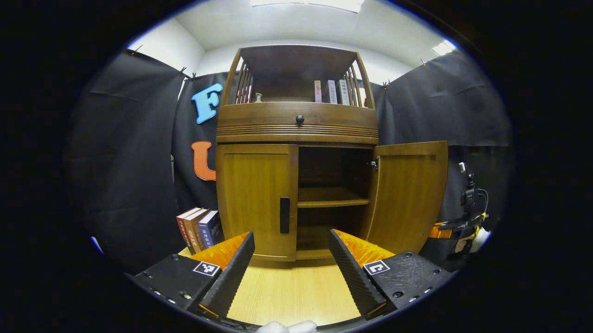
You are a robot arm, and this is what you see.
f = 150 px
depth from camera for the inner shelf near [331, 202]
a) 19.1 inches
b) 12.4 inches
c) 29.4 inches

a

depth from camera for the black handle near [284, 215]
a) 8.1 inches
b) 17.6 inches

b

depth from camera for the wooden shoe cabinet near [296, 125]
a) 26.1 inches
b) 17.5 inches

b

